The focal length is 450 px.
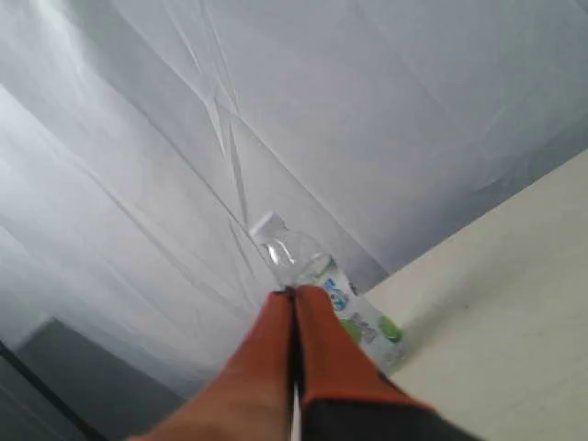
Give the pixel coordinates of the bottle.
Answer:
[317, 277]

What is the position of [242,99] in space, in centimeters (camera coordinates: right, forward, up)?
(-8.5, 75.9, 17.2)

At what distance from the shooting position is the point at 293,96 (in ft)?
2.415

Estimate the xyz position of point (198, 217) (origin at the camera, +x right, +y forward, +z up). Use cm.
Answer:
(-17.7, 85.3, -2.8)

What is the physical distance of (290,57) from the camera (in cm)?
71.8

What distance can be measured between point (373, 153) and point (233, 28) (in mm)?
300

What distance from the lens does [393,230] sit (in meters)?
0.766

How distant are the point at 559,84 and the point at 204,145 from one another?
562 millimetres

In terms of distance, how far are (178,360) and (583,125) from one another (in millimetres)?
869

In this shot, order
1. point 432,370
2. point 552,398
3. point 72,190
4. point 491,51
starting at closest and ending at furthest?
point 552,398 < point 432,370 < point 491,51 < point 72,190

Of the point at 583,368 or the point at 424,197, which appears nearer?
the point at 583,368

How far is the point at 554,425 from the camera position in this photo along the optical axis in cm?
33.5

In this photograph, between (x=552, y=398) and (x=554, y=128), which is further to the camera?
(x=554, y=128)

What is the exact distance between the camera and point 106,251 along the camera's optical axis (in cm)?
93.5

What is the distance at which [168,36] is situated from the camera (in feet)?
2.477

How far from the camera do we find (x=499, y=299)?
0.490 meters

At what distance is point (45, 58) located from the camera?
2.696ft

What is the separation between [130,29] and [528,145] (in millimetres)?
661
